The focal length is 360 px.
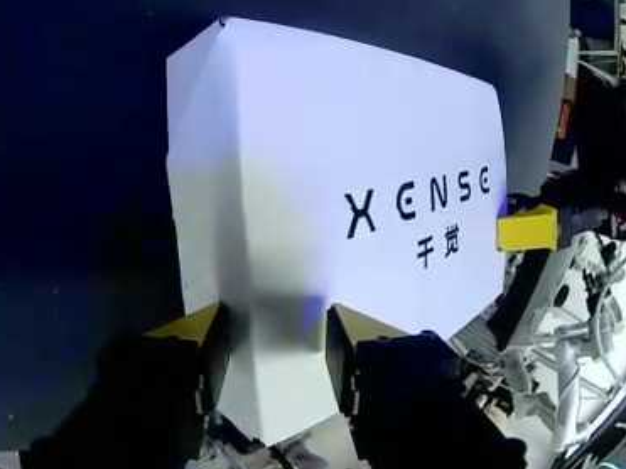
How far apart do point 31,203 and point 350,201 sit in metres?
0.114

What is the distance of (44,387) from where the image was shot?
0.427 ft

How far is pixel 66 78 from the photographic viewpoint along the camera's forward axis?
0.090 metres

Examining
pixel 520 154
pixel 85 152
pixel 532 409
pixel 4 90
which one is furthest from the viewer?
pixel 532 409

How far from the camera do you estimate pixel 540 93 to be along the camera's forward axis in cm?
39.4

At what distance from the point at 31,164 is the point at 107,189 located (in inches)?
1.25

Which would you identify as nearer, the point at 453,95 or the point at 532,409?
the point at 453,95

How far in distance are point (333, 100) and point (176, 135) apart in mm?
58

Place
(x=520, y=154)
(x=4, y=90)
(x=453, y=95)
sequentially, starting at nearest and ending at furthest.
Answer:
(x=4, y=90) < (x=453, y=95) < (x=520, y=154)

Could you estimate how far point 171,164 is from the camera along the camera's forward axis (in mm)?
125

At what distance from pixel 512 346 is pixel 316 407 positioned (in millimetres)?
1943

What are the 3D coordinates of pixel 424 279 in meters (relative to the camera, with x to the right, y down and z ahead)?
(0.052, 0.022, 0.160)

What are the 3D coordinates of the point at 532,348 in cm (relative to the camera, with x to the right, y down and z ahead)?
(121.4, 67.7, 164.2)

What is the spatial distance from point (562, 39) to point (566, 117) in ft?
12.289

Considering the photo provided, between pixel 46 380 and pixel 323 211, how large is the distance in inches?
6.21

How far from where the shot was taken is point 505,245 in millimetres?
202

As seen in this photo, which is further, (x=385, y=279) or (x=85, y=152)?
(x=385, y=279)

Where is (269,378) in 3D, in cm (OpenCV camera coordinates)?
(-1.4, 5.1, 11.7)

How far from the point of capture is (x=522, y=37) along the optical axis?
29.7 centimetres

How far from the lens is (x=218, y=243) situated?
104 millimetres

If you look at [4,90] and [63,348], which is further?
[63,348]

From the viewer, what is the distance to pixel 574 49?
257.4 centimetres

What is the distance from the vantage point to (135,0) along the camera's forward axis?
0.304ft
